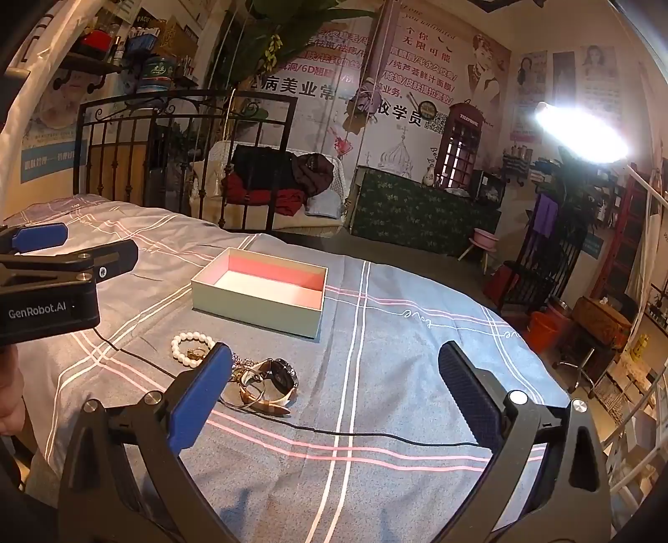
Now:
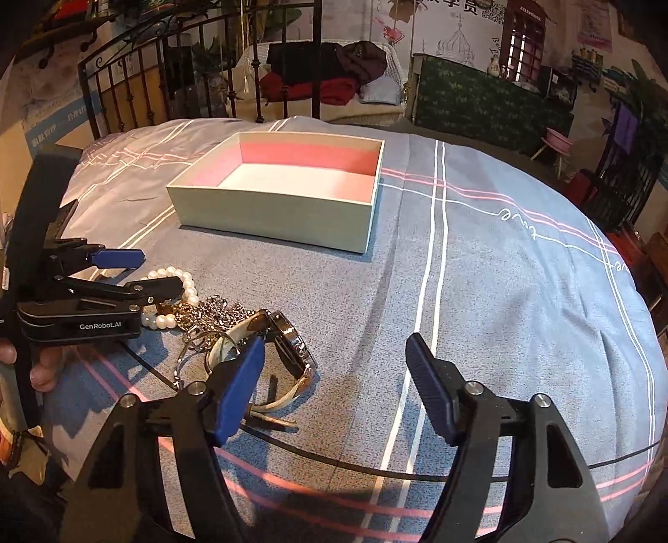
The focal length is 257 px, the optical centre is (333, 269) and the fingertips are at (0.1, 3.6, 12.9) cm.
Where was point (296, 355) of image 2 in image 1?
[290, 378]
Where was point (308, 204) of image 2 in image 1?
[280, 307]
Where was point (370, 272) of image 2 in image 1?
[319, 348]
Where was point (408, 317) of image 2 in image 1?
[341, 369]
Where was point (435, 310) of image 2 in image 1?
[356, 367]
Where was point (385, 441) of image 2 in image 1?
[336, 421]
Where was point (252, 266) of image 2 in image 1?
[251, 341]
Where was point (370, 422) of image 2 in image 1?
[327, 413]
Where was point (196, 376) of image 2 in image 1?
[228, 392]
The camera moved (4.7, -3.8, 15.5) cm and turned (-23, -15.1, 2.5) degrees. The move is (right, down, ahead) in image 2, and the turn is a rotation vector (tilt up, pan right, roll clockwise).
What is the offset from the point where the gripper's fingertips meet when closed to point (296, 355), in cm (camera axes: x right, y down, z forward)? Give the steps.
In image 1: (290, 378)
Lens distortion: too large to triangulate
Estimated depth ≈ 12.6 cm
Right of the camera ≈ -1.9 cm
Down from the camera ≈ 4.4 cm
From the fingertips = (right, down, depth) − fingertips = (-1.9, 4.4, 12.6) − (0.1, 3.6, 12.9) = (-2.0, 0.8, -0.3) cm
Between the fingers? yes
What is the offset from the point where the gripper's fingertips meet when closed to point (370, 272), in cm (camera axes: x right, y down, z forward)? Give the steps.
In image 1: (319, 348)
Lens distortion: too large to triangulate
Estimated depth ≈ 20.3 cm
Right of the camera = (x − centre x) × depth / focal length = (370 − 333) × 20.3 / 257 = 2.9 cm
Down from the camera = (y − centre y) × depth / focal length = (272 − 269) × 20.3 / 257 = 0.2 cm
From the fingertips = (right, down, depth) − fingertips = (2.9, 0.2, 20.3) − (0.1, 3.6, 12.9) = (2.8, -3.4, 7.4) cm
Between the fingers? no
